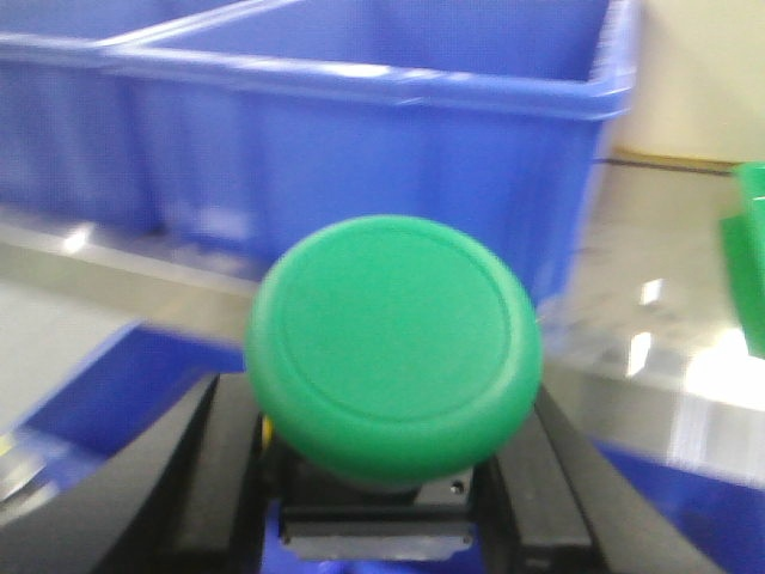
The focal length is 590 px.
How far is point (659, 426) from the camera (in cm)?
36.3
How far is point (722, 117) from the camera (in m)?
0.628
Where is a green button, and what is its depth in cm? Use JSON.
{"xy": [395, 349], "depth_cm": 8.2}
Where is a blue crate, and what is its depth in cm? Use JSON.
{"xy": [295, 116], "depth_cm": 41.6}
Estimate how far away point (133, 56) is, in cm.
43.4
